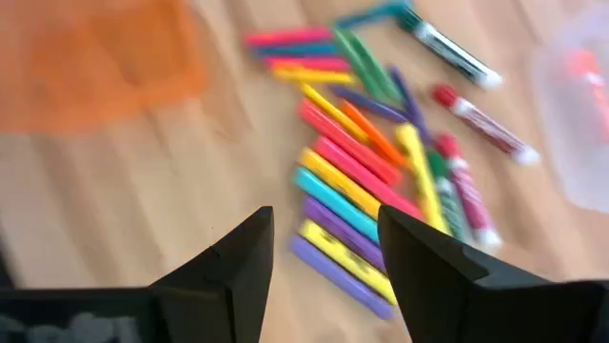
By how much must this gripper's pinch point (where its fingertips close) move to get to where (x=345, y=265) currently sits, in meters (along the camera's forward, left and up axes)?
(0.188, -0.032, -0.074)

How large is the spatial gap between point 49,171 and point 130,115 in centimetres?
9.7

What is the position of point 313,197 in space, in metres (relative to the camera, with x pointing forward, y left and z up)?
(0.303, -0.011, -0.028)

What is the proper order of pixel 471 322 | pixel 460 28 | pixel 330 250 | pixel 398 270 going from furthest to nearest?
1. pixel 460 28
2. pixel 330 250
3. pixel 398 270
4. pixel 471 322

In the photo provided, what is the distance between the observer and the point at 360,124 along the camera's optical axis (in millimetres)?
309

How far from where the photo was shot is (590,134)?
0.317m

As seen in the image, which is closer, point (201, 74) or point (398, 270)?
point (398, 270)

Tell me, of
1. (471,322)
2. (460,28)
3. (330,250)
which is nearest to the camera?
(471,322)

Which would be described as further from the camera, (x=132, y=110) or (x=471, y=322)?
(x=132, y=110)

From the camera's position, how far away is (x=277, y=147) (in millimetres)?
314

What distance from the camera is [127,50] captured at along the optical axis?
0.313 m

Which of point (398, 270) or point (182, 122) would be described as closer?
point (398, 270)

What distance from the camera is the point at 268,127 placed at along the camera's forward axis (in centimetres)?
31.5

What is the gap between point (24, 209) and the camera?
30.4 cm

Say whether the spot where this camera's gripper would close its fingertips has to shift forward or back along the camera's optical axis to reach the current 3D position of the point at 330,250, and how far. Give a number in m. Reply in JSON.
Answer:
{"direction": "forward", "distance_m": 0.185}

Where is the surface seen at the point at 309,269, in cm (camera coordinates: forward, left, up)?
(30.9, -0.8, -10.0)

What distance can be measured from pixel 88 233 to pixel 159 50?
0.197 m

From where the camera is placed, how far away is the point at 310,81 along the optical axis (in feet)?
1.040

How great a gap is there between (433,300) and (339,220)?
0.740ft

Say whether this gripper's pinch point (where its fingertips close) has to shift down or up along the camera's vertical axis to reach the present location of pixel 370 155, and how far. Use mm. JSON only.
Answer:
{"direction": "up", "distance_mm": 32}

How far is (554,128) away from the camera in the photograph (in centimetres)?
32.0

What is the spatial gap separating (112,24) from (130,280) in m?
0.260

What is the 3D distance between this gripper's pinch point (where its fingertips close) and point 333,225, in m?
0.194

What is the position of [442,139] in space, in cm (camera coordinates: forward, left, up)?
(30.7, -14.0, 2.9)

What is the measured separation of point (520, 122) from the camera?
1.053 feet

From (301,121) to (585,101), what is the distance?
29.2 cm

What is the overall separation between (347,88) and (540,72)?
0.206 meters
